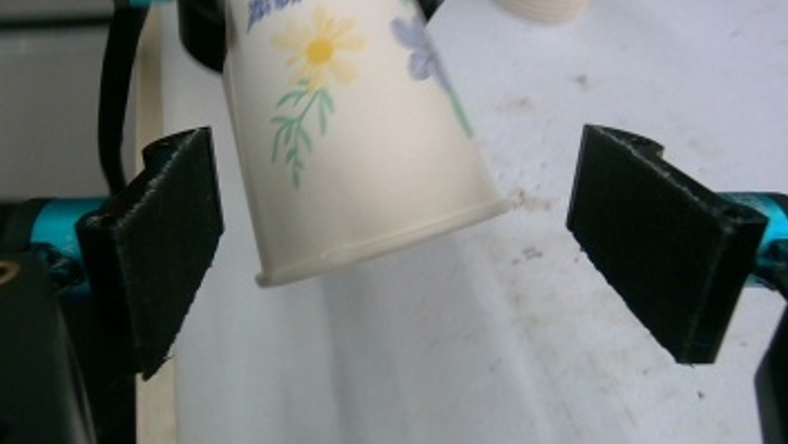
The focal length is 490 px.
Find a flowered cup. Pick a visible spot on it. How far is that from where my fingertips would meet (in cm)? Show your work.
Where the fingertips would meet: pixel (395, 210), depth ≈ 11.2 cm
Flowered cup: pixel (364, 175), depth ≈ 9.9 cm
Forward = object depth − fingertip depth = 9.9 − 11.2 = -1.3 cm
Right of the fingertips ≈ -0.7 cm
Down from the fingertips ≈ -0.8 cm
Straight-line distance = √(forward² + right² + down²) = √((-1.3)² + (-0.7)² + (-0.8)²) = 1.7 cm
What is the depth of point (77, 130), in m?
1.095
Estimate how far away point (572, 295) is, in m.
0.215
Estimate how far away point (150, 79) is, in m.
0.288
